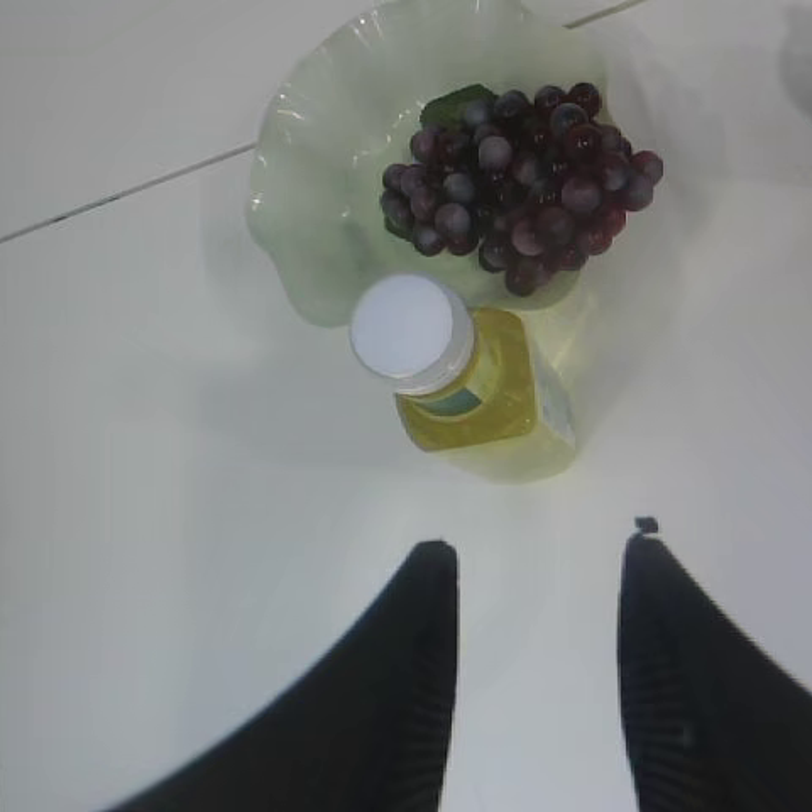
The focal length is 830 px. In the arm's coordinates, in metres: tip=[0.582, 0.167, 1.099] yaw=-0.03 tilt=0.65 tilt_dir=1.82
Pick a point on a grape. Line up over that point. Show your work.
Grape: at (579, 190)
Spot straight below the gripper: (657, 602)
Gap right in the image ≈ -0.027 m
Gap up in the image ≈ 0.190 m
Image right, in the arm's axes = (cos(yaw), sin(yaw)) = (cos(-0.03), sin(-0.03)) = (1.000, -0.030)
Image up, in the arm's axes = (-sin(yaw), cos(yaw)) = (0.030, 1.000)
Move = gap right × image right + gap up × image up = -0.027 × (1.000, -0.030) + 0.190 × (0.030, 1.000) = (-0.021, 0.191) m
New position = tip + move = (0.582, 0.167) + (-0.021, 0.191) = (0.561, 0.358) m
Length of the move = √((-0.021)² + 0.191²) = 0.192 m
Lined up already (within 0.02 m)? 0.192 ≥ 0.02, so no
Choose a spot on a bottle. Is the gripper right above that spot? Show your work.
Bottle: at (481, 401)
Spot straight below the gripper: (657, 602)
Gap right in the image ≈ -0.060 m
Gap up in the image ≈ 0.077 m
Image right, in the arm's axes = (cos(yaw), sin(yaw)) = (cos(-0.03), sin(-0.03)) = (1.000, -0.030)
Image up, in the arm's axes = (-sin(yaw), cos(yaw)) = (0.030, 1.000)
Move = gap right × image right + gap up × image up = -0.060 × (1.000, -0.030) + 0.077 × (0.030, 1.000) = (-0.058, 0.079) m
New position = tip + move = (0.582, 0.167) + (-0.058, 0.079) = (0.524, 0.246) m
Length of the move = √((-0.058)² + 0.079²) = 0.098 m
Lined up (within 0.02 m)? 0.098 ≥ 0.02, so no
